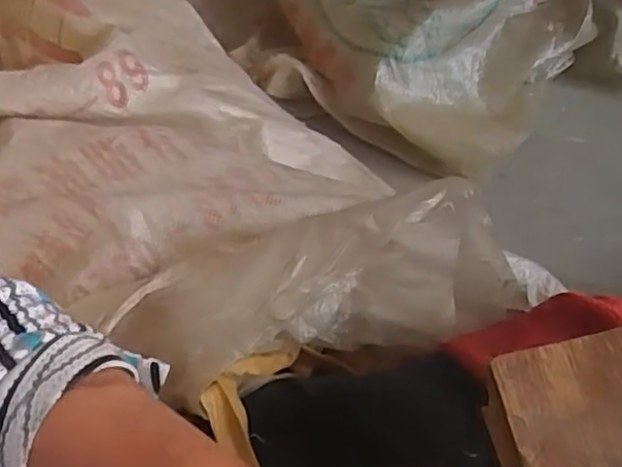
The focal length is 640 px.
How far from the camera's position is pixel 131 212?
1.661 ft

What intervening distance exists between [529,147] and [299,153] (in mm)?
331

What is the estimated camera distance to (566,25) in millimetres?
819

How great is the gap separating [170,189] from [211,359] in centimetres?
19.9

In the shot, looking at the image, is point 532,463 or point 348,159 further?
point 348,159

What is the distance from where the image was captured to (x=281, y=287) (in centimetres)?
40.2

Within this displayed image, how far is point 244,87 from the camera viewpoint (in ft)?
2.576

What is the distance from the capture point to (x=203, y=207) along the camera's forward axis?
0.521m

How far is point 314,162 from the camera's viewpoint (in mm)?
724

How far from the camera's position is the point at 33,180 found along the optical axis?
570 millimetres

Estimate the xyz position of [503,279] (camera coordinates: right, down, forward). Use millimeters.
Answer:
(157, 38, 519)

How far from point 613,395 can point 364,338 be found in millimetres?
274

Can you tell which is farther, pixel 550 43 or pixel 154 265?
pixel 550 43

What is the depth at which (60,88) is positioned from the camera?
0.641m

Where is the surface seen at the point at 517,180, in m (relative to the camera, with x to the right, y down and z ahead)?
(0.269, -0.068, 0.820)

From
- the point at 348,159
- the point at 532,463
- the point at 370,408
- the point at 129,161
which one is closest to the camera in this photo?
the point at 532,463

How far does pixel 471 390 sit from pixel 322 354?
6.84 inches

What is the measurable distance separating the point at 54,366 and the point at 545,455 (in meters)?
0.204

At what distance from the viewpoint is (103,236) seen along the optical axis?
51.1 centimetres

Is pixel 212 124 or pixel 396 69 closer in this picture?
pixel 212 124

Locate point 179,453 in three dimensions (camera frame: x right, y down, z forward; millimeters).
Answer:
(-42, 71, 213)

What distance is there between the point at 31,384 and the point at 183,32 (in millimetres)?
679

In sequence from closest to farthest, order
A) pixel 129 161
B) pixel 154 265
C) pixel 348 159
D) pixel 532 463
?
pixel 532 463
pixel 154 265
pixel 129 161
pixel 348 159
